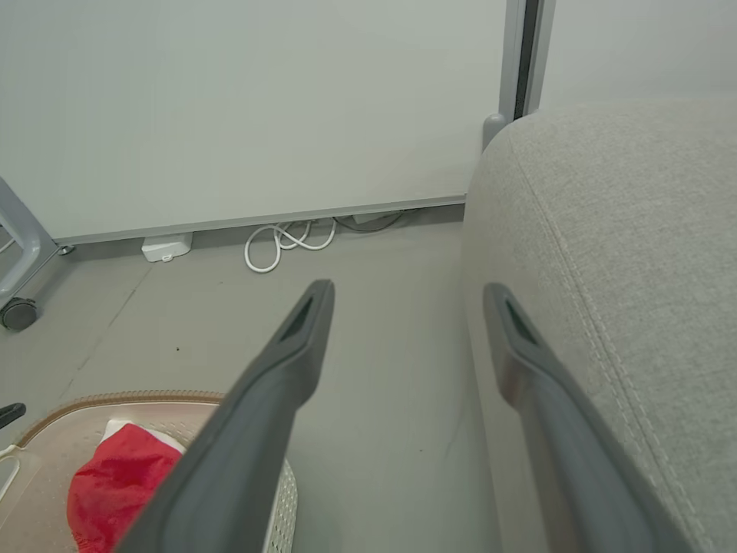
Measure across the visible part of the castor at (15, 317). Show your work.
Real size: about 6.9 cm
Edge pixels: (4, 327), (34, 301)
Size in pixels = sqrt((34 - 4)^2 + (327 - 301)^2) = 40 px
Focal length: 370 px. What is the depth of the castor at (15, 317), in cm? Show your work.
Depth = focal length * real size / size in pixels = 370 * 6.9 / 40 = 63.8 cm
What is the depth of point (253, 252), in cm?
81.8
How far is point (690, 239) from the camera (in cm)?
20.8
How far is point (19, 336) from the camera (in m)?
0.686
